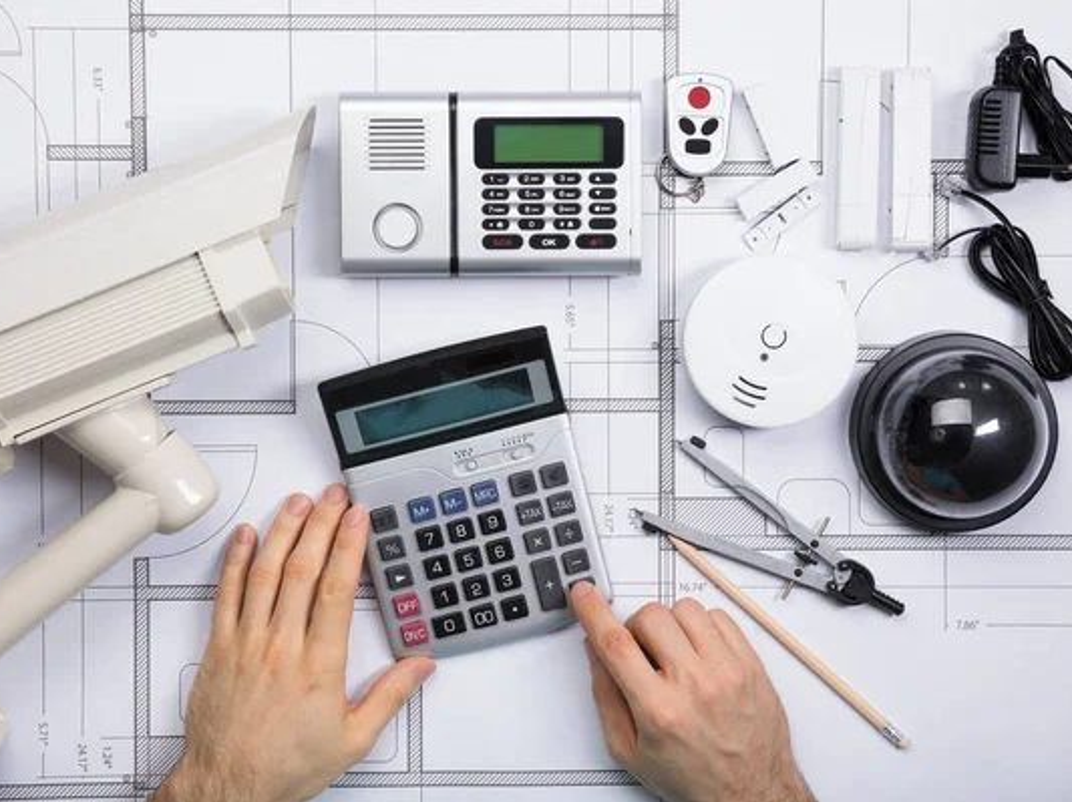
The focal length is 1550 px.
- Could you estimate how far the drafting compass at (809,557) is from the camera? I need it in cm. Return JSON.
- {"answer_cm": 87.8}
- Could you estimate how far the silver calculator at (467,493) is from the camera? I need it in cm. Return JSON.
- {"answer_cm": 85.3}
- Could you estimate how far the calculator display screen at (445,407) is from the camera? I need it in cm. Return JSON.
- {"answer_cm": 85.3}
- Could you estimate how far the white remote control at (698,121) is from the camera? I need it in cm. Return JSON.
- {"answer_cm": 85.9}
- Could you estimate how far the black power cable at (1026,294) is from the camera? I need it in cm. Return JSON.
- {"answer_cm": 86.6}
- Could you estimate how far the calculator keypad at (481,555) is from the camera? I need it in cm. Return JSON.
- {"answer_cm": 85.5}
